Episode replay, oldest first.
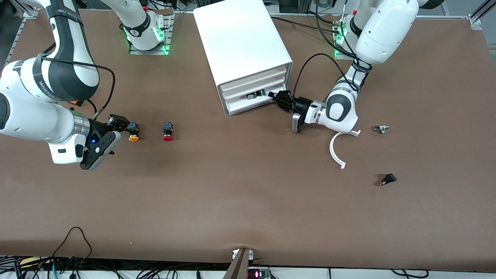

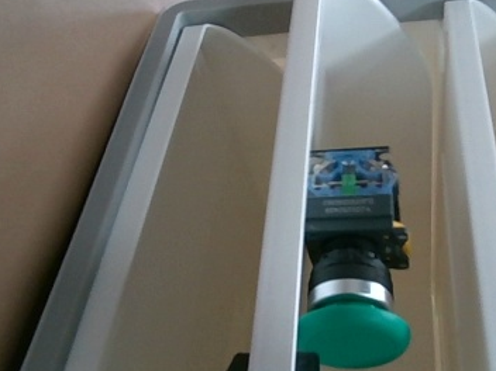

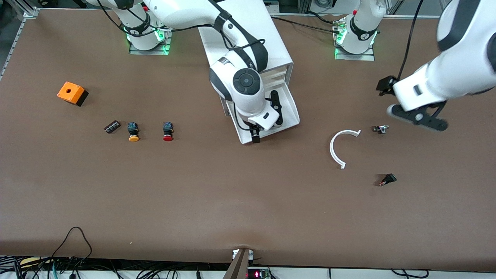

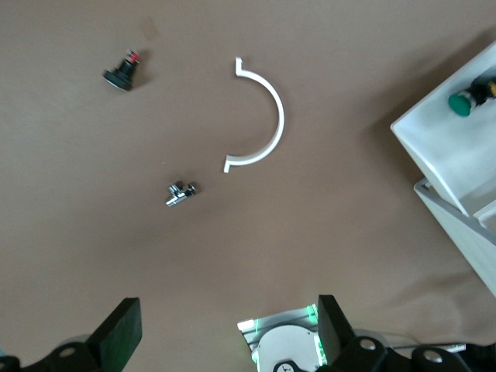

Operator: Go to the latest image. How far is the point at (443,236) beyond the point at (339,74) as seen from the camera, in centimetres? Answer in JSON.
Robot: {"value_cm": 12.2}
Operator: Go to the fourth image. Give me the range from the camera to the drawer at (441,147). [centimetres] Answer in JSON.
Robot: {"value_cm": 46.7}
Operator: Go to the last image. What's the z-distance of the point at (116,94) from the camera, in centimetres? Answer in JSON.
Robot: {"value_cm": 51.3}
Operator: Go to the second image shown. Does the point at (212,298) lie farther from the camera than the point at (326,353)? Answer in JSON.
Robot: {"value": true}
